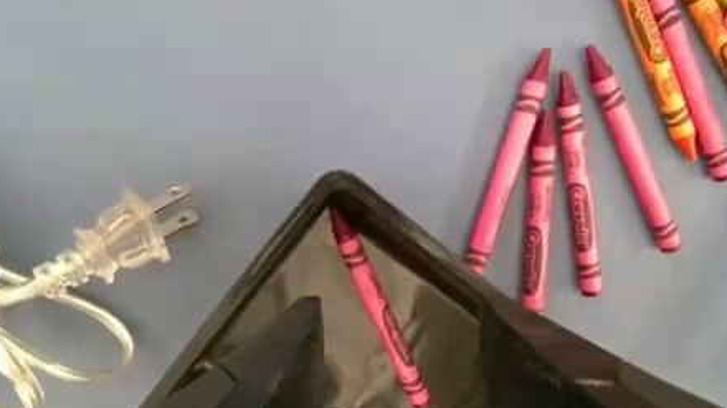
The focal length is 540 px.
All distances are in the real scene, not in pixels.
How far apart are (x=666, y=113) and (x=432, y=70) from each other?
9.4cm

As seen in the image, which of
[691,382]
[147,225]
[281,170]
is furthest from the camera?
[691,382]

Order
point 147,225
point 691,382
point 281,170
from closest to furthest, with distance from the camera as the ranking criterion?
1. point 147,225
2. point 281,170
3. point 691,382

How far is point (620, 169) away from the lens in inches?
8.62

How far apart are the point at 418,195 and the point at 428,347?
0.064 meters

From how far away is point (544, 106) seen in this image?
0.680 ft

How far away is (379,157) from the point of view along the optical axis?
202 millimetres

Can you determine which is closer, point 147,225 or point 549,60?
point 147,225

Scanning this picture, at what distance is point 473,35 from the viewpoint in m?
0.198

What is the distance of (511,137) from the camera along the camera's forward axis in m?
0.203

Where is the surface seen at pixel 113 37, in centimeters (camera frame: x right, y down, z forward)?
(-8.3, -5.5, 17.8)

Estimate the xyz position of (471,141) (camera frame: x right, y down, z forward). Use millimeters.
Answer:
(41, -23, 206)

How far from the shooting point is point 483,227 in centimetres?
20.8

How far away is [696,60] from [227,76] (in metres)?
0.179

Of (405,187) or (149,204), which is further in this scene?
(405,187)

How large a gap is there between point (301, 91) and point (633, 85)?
128 millimetres

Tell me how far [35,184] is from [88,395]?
0.084 meters

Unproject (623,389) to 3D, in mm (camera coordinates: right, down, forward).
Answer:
(33, 23, 67)

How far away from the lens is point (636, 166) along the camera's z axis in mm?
213

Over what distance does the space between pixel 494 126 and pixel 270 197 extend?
3.48 inches

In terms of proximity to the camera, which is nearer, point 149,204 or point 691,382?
point 149,204

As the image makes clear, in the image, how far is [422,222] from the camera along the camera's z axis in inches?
8.25

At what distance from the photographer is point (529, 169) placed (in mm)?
212
